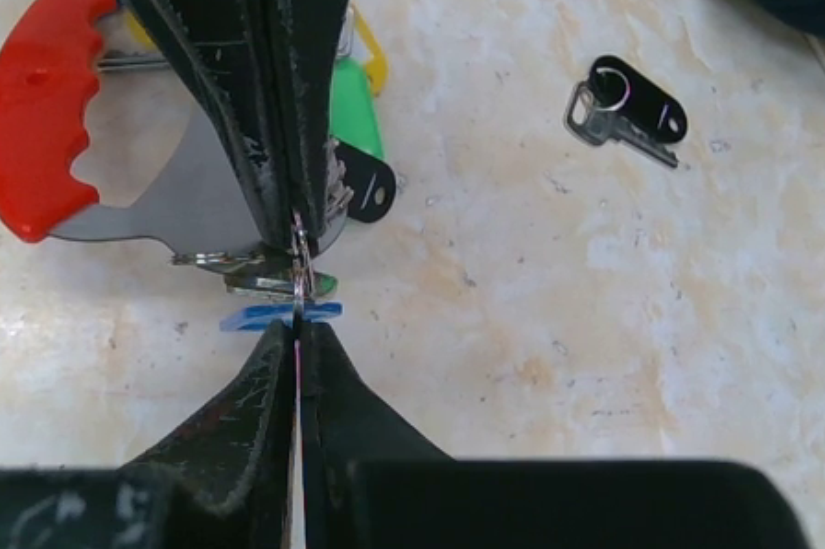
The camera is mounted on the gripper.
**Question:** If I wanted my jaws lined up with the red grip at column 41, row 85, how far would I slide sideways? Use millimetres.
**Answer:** left 70

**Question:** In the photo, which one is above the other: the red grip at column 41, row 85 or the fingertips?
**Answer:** the red grip at column 41, row 85

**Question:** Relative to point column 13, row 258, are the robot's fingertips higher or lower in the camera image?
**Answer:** lower

